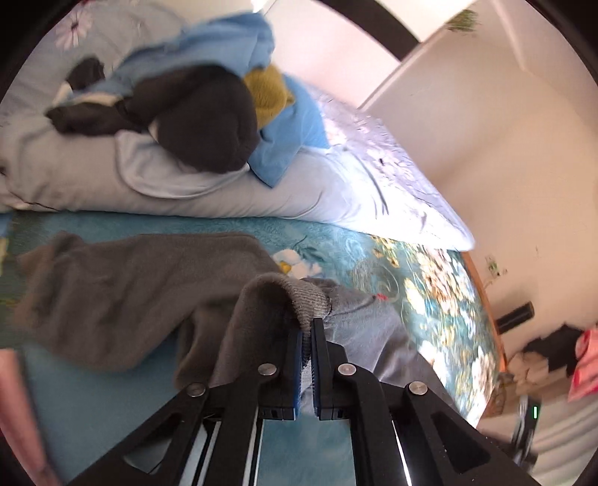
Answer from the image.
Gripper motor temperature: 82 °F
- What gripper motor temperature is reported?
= The reported gripper motor temperature is 82 °F.
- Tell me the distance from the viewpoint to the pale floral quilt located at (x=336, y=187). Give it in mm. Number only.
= 392
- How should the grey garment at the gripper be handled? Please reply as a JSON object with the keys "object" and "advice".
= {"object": "grey garment", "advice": "Grip the fabric gently and lift it slowly, so that it is neither stretched nor snagged."}
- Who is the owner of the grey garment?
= The photo cannot show that.
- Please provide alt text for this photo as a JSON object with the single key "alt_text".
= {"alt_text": "A robotic gripper holds part of a grey garment over a teal floral bed covering, with a pile of clothes on pale bedding behind it."}
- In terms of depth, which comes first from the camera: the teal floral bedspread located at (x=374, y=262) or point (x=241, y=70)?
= point (x=241, y=70)
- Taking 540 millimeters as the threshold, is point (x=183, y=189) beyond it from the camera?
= no
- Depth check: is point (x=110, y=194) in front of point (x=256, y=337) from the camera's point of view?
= no
